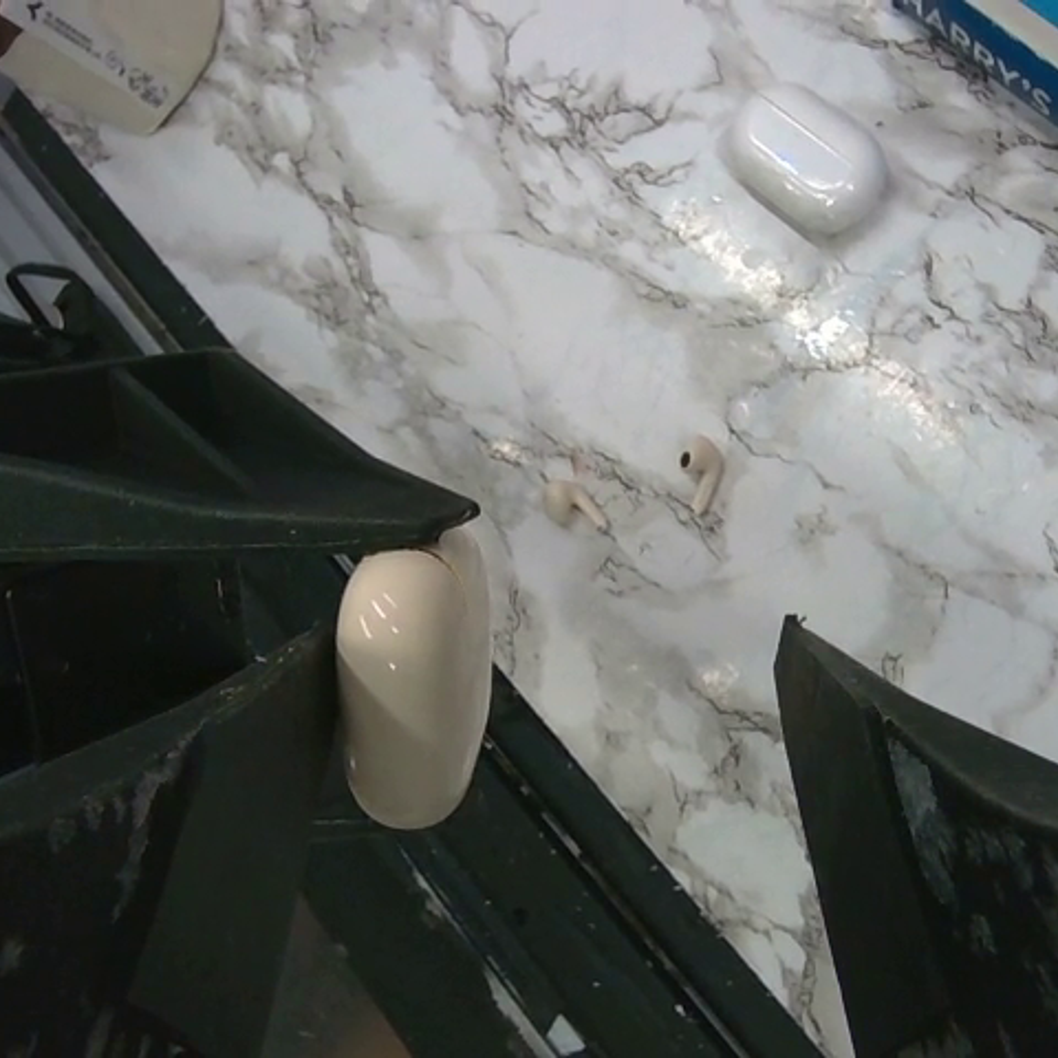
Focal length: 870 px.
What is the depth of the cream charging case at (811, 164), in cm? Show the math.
Actual size ~ 6.5 cm
Endpoints: (740, 109), (871, 210)
Size in pixels = sqrt((871 - 740)**2 + (210 - 109)**2) = 165 px
Depth = focal length * actual size / size in pixels = 870 * 6.5 / 165 = 34.3 cm
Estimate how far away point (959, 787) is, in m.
0.079
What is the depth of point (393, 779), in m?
0.149
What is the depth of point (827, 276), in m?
0.342
